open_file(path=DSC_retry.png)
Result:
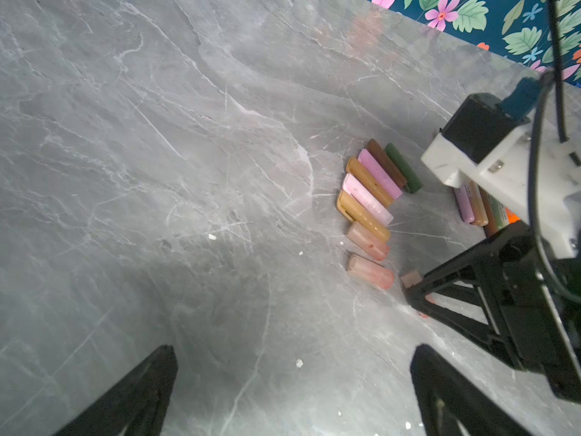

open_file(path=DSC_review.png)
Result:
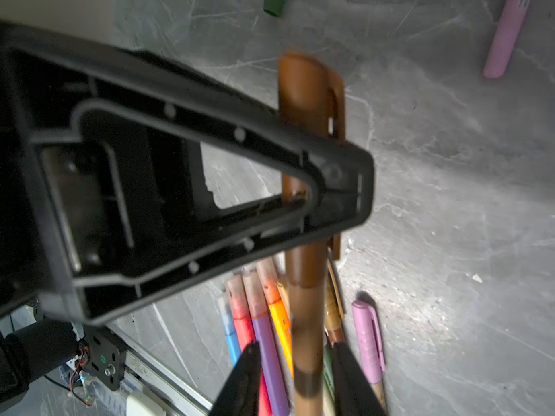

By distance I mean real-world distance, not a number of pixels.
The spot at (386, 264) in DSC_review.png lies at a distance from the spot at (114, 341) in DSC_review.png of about three hundred fifty-seven millimetres.
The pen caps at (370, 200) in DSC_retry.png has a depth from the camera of two hundred twenty-five millimetres.
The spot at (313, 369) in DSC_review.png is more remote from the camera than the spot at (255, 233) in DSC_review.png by twenty-three millimetres.
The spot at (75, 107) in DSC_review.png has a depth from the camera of sixty millimetres.
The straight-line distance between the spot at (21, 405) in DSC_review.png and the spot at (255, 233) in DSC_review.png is seven hundred forty-eight millimetres.
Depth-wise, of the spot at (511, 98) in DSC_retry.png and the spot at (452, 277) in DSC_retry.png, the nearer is the spot at (511, 98) in DSC_retry.png.
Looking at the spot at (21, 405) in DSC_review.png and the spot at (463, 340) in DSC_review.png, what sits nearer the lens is the spot at (463, 340) in DSC_review.png.
